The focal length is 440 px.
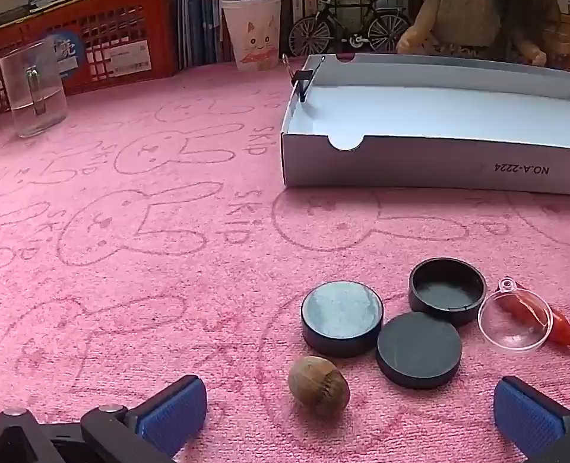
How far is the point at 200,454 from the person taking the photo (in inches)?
5.50

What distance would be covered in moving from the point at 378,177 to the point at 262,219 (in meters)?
0.075

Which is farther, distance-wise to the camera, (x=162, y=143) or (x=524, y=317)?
(x=162, y=143)

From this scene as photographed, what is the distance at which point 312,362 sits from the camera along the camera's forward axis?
14.9 cm

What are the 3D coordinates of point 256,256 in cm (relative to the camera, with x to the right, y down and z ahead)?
(-1.5, 1.2, 22.7)

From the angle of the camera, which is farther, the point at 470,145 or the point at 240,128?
the point at 240,128

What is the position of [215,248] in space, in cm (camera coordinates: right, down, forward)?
(-3.7, 0.9, 23.6)

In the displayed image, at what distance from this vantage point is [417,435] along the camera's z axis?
0.137 m

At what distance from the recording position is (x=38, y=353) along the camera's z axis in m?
0.184

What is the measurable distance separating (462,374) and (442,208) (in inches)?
4.61

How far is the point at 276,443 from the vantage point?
5.56 inches

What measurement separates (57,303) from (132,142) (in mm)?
203

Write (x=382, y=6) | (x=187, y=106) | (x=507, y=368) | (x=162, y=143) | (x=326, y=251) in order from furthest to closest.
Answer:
(x=382, y=6) > (x=187, y=106) > (x=162, y=143) > (x=326, y=251) > (x=507, y=368)

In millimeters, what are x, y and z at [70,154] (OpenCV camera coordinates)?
(-204, -76, 382)

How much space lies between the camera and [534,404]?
100 mm

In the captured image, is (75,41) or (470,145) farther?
(75,41)

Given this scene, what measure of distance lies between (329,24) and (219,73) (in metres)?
0.163

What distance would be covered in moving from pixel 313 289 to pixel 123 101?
1.398 feet

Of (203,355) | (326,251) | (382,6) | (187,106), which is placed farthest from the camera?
(382,6)

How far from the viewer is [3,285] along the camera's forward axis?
0.754ft

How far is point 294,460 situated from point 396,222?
14.5 cm

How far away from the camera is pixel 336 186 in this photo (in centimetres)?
27.5

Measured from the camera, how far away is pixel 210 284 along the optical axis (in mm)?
212
